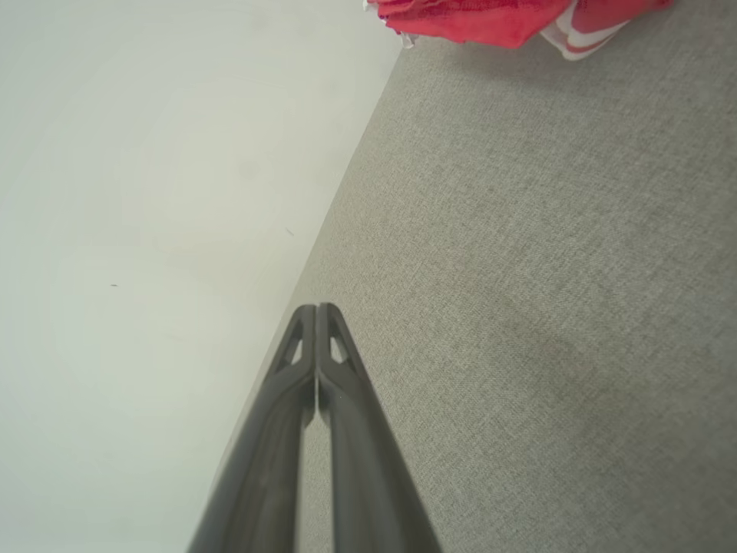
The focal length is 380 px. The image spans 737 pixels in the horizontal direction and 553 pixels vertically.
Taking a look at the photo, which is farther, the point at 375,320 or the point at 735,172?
the point at 375,320

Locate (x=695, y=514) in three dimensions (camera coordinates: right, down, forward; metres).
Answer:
(0.096, 0.069, 0.109)

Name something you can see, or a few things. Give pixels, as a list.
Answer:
- garment [491, 19]

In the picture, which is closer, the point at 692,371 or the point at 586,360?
the point at 692,371

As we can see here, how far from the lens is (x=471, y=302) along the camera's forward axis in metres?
0.201

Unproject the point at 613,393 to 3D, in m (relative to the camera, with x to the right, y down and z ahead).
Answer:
(0.086, 0.041, 0.136)

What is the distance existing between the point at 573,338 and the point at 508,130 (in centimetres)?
12.3

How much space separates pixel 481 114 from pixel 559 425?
0.184 metres

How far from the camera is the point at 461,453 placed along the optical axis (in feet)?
0.585

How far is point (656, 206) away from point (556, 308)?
0.049 meters

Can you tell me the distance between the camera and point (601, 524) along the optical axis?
0.126m

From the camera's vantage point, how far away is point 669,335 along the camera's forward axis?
5.08 inches

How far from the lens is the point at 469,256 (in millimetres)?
214

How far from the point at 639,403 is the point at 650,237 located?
5.8 cm

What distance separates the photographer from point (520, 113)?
21.6 cm

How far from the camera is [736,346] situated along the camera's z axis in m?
0.114

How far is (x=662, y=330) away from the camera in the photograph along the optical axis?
13.1 centimetres

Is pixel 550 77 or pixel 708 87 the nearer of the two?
pixel 708 87
